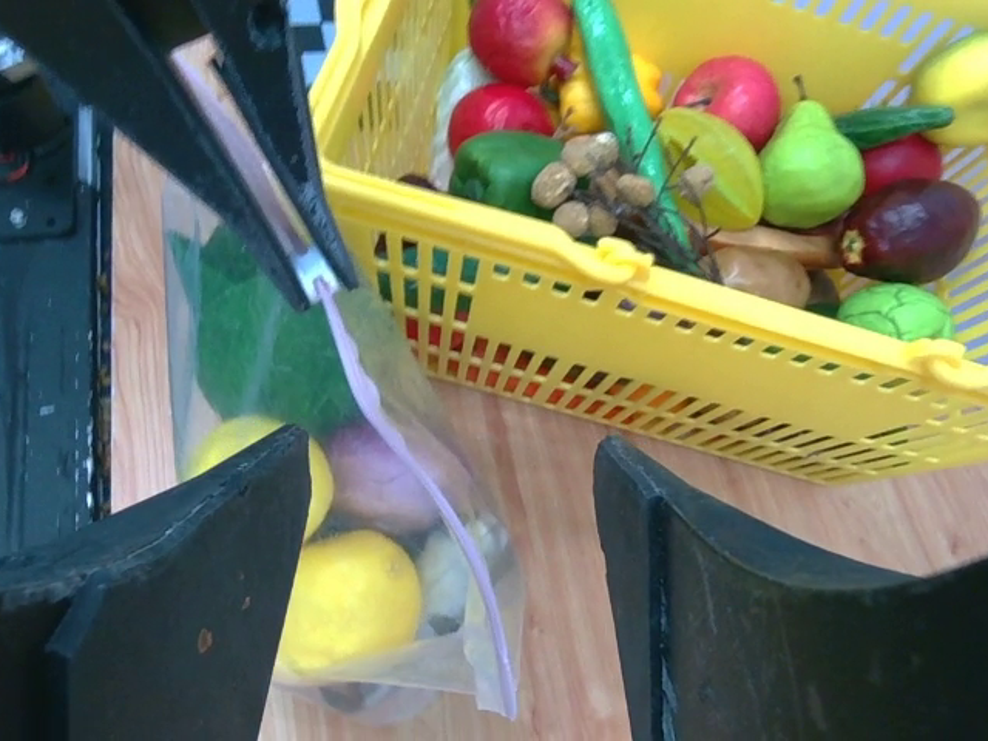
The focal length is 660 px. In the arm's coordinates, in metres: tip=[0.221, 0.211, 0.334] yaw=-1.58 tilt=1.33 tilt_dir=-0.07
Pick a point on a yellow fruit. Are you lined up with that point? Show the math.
Yellow fruit: at (358, 601)
Where the gripper would land, going straight down: (392, 553)
Offset right in the image ≈ -0.012 m
Offset up in the image ≈ -0.019 m
Image right, in the arm's axes = (cos(yaw), sin(yaw)) = (cos(-1.58), sin(-1.58)) = (-0.009, -1.000)
Image up, in the arm's axes = (-sin(yaw), cos(yaw)) = (1.000, -0.009)
Move = offset right × image right + offset up × image up = -0.012 × (-0.009, -1.000) + (-0.019) × (1.000, -0.009) = (-0.019, 0.012) m
Target = tip + move = (0.221, 0.211) + (-0.019, 0.012) = (0.202, 0.223) m
Distance to move = √((-0.019)² + 0.012²) = 0.022 m
Lined up (within 0.02 m)? 0.022 ≥ 0.02, so no
